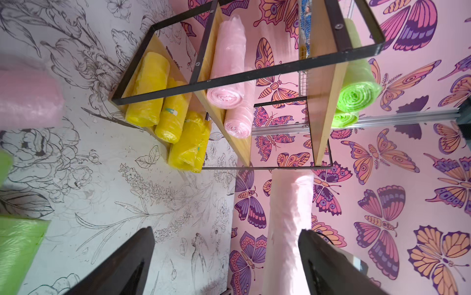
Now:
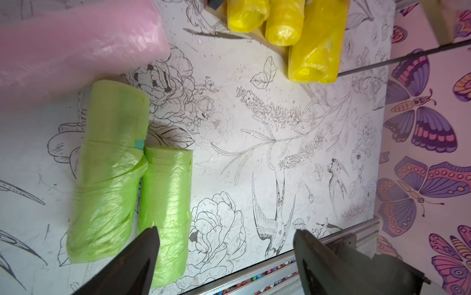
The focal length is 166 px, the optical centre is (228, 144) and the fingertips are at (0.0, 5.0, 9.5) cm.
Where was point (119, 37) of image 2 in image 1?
[8, 106]
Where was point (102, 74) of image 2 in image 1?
out of view
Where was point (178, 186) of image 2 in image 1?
[13, 265]
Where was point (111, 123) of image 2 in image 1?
out of view
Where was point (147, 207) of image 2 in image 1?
out of view
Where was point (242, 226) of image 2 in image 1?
out of view
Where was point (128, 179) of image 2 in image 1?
out of view
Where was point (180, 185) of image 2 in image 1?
[17, 263]
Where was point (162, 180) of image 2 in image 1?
out of view
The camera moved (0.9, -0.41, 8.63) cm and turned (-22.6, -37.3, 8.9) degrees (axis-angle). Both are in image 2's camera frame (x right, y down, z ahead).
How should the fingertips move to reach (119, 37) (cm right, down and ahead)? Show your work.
Same point in image 1: (8, 106)
Lens distortion: small
With the camera's turn undone = (8, 106) rotated by (22.6, 37.3, -8.9) degrees = (167, 78)
Shift in x = 167 - 119 = 48 px
Pixels from centre = 167 - 228 = -61 px
Depth = (focal length · move right - pixels from centre · move ahead) / shift = (166 · 0.9 - (-61) · 8.63) / 48 = (149.4 - (-526.43)) / 48 = 675.83 / 48 = 14.1 cm
Right of the camera ≈ -9.2 cm
Down from the camera ≈ -8.6 cm
From the fingertips = (right, down, depth) - fingertips = (-9.2, -8.6, 14.1) - (0.0, 5.0, 9.5) = (-9.2, -13.6, 4.6) cm
Between the fingers? no
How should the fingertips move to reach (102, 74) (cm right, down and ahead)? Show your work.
Same point in image 1: out of view, so can't triangulate
Depth ≈ 14.7 cm
Right of the camera ≈ -11.1 cm
Down from the camera ≈ -5.9 cm
From the fingertips = (right, down, depth) - fingertips = (-11.1, -5.9, 14.7) - (0.0, 5.0, 9.5) = (-11.1, -10.9, 5.2) cm
Between the fingers? no
